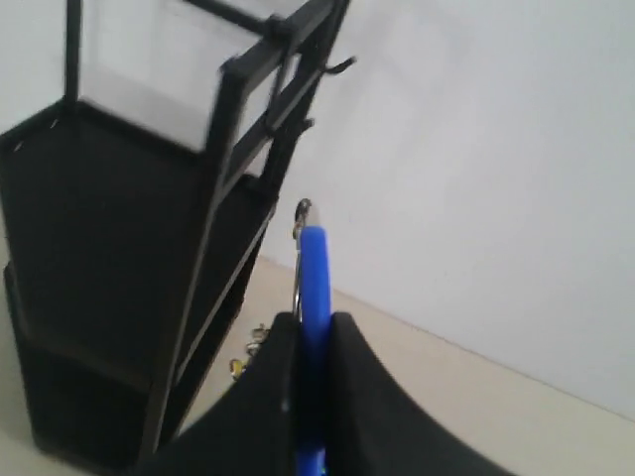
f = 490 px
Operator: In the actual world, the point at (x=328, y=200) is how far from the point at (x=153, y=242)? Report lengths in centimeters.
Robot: 24.2cm
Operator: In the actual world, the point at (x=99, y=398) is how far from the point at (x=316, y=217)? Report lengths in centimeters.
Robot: 29.8cm
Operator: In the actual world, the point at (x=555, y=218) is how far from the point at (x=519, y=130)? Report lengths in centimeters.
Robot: 11.0cm
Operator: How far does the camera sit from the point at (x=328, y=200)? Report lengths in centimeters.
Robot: 59.3cm
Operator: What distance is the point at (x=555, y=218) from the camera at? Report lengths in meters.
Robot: 0.520m
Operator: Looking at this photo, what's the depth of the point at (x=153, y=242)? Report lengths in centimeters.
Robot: 40.9cm
